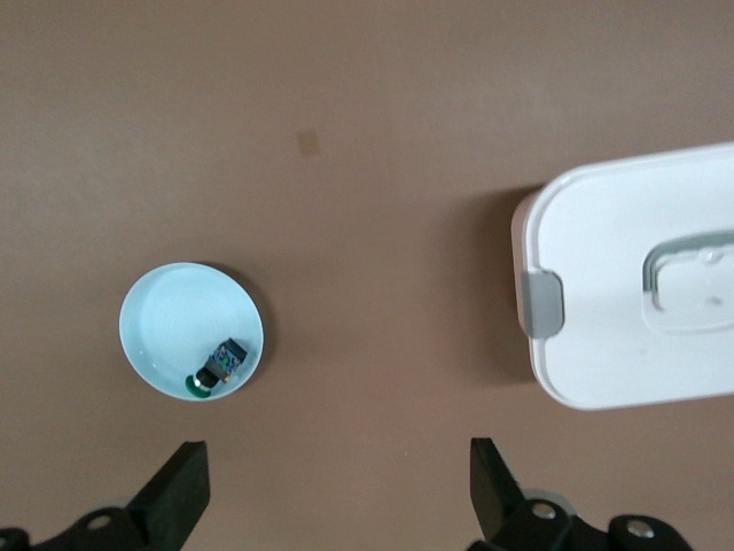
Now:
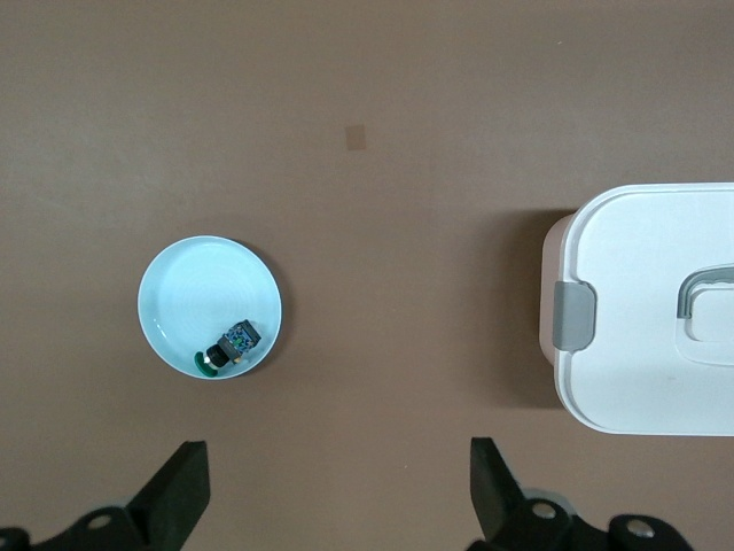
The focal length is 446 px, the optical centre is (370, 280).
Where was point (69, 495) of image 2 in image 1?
hidden
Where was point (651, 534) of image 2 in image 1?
on the gripper
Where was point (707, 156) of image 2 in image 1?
[667, 112]
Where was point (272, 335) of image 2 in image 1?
[257, 349]
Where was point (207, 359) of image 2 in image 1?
[197, 382]
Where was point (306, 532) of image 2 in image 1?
[321, 525]
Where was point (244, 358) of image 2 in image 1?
[234, 375]
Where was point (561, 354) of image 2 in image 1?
[534, 342]
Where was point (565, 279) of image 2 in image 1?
[530, 269]
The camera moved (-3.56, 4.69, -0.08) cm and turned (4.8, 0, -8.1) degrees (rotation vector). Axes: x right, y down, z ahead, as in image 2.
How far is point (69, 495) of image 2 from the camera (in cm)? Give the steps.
In image 1: hidden, so can't triangulate
Estimated depth: about 62.3 cm
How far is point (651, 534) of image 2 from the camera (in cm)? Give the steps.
In image 1: it moves with the camera, so can't triangulate
Estimated depth: about 9.2 cm
